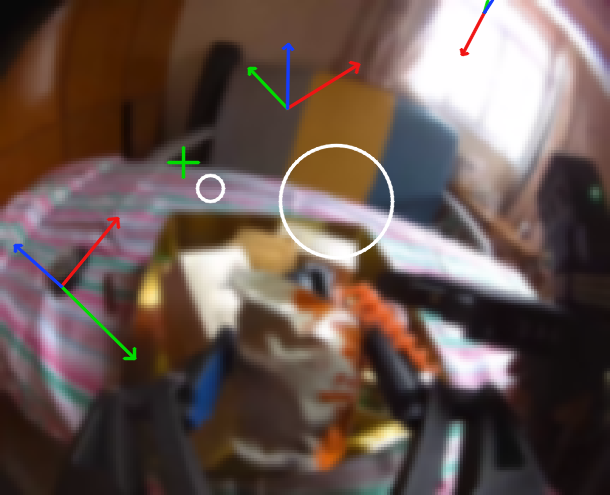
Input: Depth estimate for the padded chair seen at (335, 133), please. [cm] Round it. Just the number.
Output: 86
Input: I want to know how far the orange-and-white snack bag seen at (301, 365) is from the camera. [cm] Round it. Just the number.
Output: 9
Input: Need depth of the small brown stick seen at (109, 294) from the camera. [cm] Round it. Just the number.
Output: 21
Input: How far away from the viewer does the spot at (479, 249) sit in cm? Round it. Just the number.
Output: 68
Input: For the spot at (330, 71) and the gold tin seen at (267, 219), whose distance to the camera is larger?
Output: spot at (330, 71)
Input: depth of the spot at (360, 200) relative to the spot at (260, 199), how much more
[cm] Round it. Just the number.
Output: 58
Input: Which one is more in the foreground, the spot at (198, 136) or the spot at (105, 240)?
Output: spot at (105, 240)
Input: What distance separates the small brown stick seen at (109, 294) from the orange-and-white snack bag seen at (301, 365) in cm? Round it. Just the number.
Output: 25
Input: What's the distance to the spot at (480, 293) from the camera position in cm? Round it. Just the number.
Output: 7
